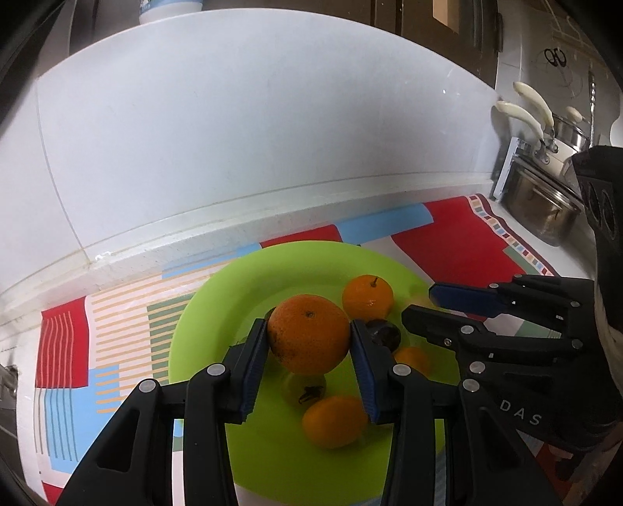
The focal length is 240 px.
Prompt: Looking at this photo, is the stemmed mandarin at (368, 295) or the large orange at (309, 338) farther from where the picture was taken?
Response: stemmed mandarin

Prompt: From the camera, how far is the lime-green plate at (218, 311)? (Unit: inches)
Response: 7

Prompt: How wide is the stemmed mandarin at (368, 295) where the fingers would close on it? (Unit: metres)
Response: 0.04

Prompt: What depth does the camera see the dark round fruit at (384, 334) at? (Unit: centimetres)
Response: 15

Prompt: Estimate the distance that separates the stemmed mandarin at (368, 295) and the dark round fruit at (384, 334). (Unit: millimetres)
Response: 32

